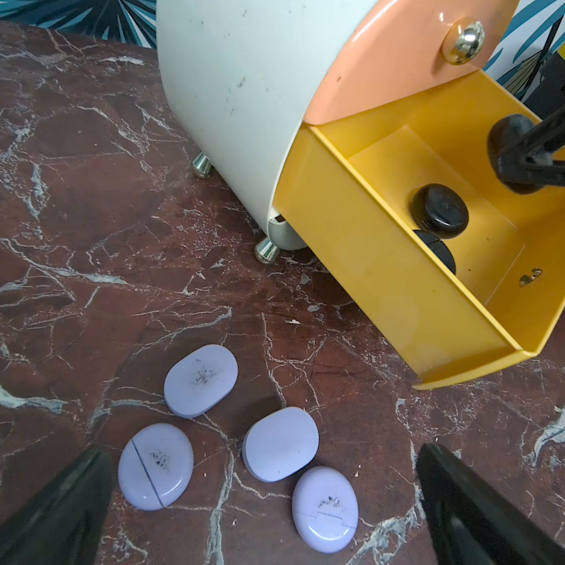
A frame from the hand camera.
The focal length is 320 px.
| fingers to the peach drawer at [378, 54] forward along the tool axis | 138 mm. |
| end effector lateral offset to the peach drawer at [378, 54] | 60 mm to the right. |
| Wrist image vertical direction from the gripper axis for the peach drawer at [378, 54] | Up. |
